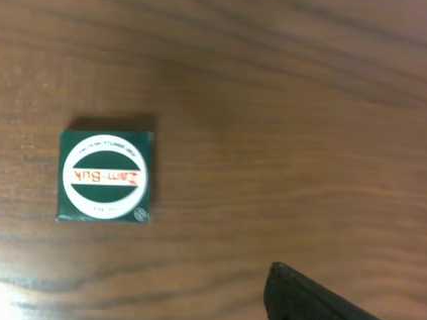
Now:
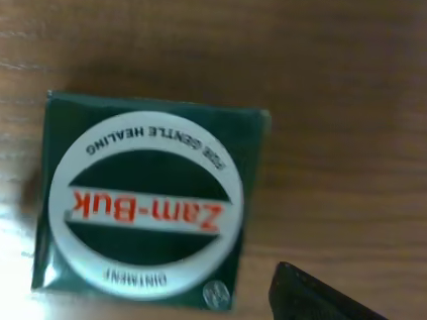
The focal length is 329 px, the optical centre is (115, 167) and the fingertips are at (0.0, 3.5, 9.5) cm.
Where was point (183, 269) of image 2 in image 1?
[123, 202]
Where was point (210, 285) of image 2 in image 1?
[137, 210]
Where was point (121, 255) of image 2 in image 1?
[95, 198]
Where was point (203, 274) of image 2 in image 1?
[133, 204]
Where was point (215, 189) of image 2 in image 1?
[133, 165]
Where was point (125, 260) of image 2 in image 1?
[97, 200]
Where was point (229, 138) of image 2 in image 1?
[136, 143]
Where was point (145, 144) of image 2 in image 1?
[102, 148]
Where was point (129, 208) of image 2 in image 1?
[97, 176]
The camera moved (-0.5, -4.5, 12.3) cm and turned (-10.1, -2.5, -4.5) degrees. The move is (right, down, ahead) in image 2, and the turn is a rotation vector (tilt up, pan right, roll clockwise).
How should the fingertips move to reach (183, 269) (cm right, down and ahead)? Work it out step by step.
Same point in image 1: (123, 202)
Lens distortion: small
Without the rotation = (123, 202) rotated by (10.1, 2.5, 4.5) degrees = (137, 145)
Shift in y = 145 − 269 = -124 px
Pixels from centre = 145 − 167 = -22 px
Depth = (focal length × move down − pixels from centre × move ahead) / shift = (329 × (-4.5) − (-22) × 12.3) / (-124) = (-1480.5 − (-270.6)) / (-124) = -1209.9 / (-124) = 9.8 cm
Right of the camera = (x − centre x) × depth / focal length = (183 − 115) × 9.8 / 329 = 2.0 cm
Down from the camera = (y − centre y) × depth / focal length = (269 − 167) × 9.8 / 329 = 3.0 cm
From the fingertips = (right, down, depth) − fingertips = (2.0, 3.0, 9.8) − (0.0, 3.5, 9.5) = (2.0, -0.5, 0.3) cm
Between the fingers? maybe
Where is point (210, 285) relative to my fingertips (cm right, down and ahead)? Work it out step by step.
Same point in image 1: (137, 210)
Lens distortion: small
Without the rotation = (137, 210) rotated by (10.1, 2.5, 4.5) degrees = (150, 154)
Shift in y = 154 − 285 = -131 px
Pixels from centre = 154 − 167 = -13 px
Depth = (focal length × move down − pixels from centre × move ahead) / shift = (329 × (-4.5) − (-13) × 12.3) / (-131) = (-1480.5 − (-159.9)) / (-131) = -1320.6 / (-131) = 10.1 cm
Right of the camera = (x − centre x) × depth / focal length = (210 − 115) × 10.1 / 329 = 2.9 cm
Down from the camera = (y − centre y) × depth / focal length = (285 − 167) × 10.1 / 329 = 3.6 cm
From the fingertips = (right, down, depth) − fingertips = (2.9, 3.6, 10.1) − (0.0, 3.5, 9.5) = (2.9, 0.1, 0.6) cm
Between the fingers? maybe
